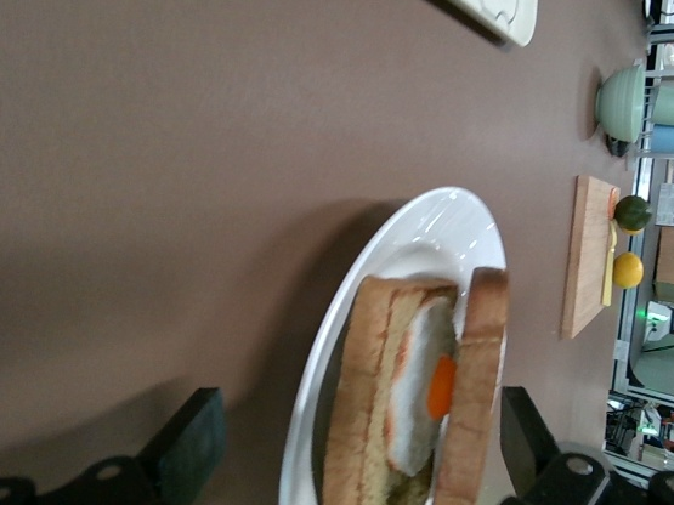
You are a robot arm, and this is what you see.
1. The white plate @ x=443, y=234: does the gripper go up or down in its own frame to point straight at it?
In the gripper's frame, the vertical direction toward the white plate @ x=443, y=234 is up.
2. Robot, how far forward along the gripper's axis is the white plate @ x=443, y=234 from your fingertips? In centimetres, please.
To be level with the white plate @ x=443, y=234, the gripper must still advance 11.4 centimetres.
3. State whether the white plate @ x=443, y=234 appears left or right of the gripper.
Horizontally, the white plate @ x=443, y=234 is offset from the gripper to the right.
